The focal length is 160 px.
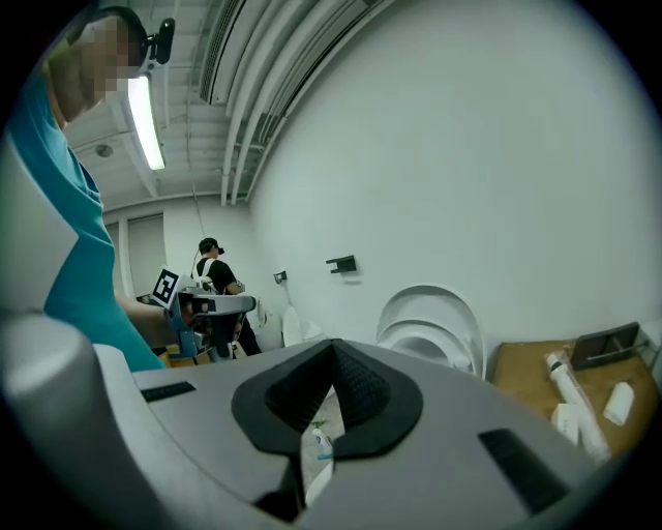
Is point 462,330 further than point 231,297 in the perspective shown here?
Yes

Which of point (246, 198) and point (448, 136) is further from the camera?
point (246, 198)

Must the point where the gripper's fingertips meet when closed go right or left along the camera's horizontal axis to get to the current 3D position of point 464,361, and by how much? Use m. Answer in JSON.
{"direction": "right", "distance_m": 0.390}

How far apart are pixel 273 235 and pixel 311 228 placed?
0.852 meters

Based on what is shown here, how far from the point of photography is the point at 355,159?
0.768 m

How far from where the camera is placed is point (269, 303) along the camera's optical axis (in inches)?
85.49

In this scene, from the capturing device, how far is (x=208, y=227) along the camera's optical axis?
2.170 metres

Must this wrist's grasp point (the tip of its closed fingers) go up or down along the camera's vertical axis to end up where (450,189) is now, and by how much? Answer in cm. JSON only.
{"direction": "up", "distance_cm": 32.5}

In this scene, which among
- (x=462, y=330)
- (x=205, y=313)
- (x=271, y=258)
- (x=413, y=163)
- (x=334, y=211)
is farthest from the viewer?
(x=271, y=258)

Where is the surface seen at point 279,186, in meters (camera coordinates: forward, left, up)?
(1.504, 0.561, 0.801)

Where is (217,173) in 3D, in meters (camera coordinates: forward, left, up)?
(1.876, 1.770, 1.372)

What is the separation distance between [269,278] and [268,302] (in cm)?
36.2

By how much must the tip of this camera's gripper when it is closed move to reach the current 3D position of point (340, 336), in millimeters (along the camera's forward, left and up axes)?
(1102, -72, -560)

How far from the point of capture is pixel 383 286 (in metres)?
0.811

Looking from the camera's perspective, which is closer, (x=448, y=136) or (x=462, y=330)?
(x=462, y=330)

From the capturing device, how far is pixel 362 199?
0.797 metres

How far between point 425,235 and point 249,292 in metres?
2.646

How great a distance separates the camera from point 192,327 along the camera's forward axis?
20.6 centimetres

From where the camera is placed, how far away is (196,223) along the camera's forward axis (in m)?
2.047

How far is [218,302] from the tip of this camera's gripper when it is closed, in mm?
210

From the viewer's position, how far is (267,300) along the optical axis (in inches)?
86.55

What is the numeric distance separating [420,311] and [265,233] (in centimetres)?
209.9

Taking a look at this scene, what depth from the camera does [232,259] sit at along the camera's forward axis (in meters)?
2.345

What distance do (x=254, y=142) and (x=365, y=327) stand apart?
6.887 ft

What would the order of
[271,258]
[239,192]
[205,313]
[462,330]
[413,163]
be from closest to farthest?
[205,313], [462,330], [413,163], [271,258], [239,192]

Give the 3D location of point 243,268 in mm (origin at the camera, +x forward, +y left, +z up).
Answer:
(2428, 1515, -103)

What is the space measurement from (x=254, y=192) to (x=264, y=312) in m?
1.815
